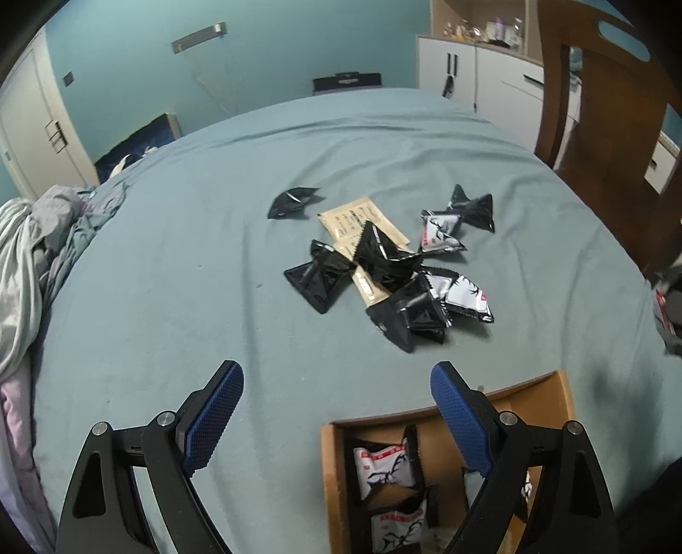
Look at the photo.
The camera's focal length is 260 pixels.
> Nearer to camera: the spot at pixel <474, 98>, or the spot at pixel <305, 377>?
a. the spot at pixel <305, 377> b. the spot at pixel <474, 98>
a
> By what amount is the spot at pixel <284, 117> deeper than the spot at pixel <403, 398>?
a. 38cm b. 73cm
a
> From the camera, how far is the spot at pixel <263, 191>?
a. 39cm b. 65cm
a
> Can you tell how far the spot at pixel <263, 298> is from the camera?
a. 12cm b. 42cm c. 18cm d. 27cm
d
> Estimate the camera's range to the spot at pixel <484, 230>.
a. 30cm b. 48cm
a
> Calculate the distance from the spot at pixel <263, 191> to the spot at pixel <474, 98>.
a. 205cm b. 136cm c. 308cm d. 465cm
b
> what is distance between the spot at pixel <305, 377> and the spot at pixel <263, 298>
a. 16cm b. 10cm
b
